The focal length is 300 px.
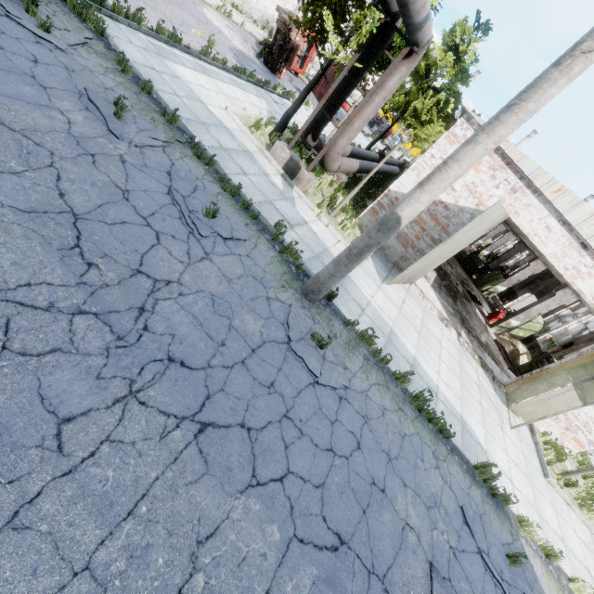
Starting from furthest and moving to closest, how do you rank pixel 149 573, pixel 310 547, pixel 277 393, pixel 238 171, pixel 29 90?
pixel 238 171 → pixel 29 90 → pixel 277 393 → pixel 310 547 → pixel 149 573

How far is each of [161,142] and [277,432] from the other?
6273 mm

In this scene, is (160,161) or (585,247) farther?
(585,247)

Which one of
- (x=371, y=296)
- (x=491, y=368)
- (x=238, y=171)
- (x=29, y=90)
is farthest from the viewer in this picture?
(x=491, y=368)

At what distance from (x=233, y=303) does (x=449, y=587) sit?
18.2 ft

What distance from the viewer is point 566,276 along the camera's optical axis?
9891mm

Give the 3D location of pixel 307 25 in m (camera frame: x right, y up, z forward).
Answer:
(0.33, 8.43, 9.23)

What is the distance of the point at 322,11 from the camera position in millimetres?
7750

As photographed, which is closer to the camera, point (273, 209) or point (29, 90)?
point (29, 90)

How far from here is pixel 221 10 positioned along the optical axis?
20.0 meters

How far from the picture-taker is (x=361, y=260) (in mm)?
5852

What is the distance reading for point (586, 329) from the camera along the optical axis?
102ft

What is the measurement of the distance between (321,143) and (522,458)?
1251 centimetres

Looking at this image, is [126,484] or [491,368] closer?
[126,484]

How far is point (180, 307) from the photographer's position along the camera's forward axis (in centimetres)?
437

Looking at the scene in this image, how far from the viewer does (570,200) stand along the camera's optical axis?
29.7ft

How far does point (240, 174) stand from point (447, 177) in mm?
5402

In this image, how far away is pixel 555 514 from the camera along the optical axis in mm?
8445

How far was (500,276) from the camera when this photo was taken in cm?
2050

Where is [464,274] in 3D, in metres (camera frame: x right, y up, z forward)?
(12.14, 1.65, 21.53)

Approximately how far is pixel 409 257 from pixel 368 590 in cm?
1038

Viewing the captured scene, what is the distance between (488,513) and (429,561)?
108 inches

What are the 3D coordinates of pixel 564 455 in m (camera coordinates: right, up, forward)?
(9.89, -5.84, 10.97)
